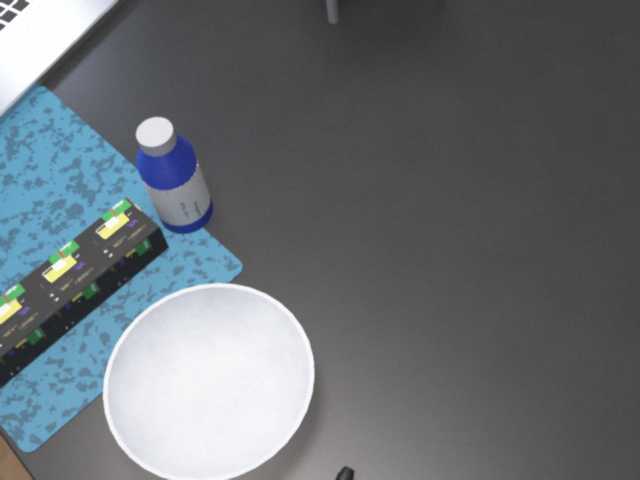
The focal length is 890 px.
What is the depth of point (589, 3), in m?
0.90
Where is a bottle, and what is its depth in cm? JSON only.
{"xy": [172, 177], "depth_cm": 73.1}
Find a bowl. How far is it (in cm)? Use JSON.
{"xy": [208, 383], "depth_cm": 72.0}
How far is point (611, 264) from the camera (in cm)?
74.6
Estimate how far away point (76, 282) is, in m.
0.74
